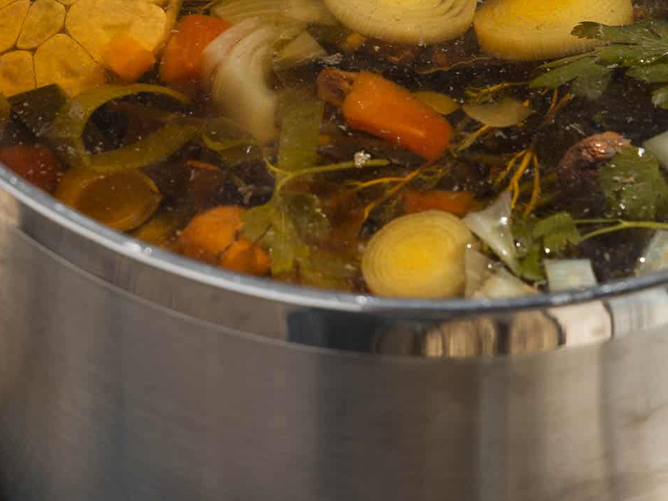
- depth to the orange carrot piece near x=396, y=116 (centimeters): 51
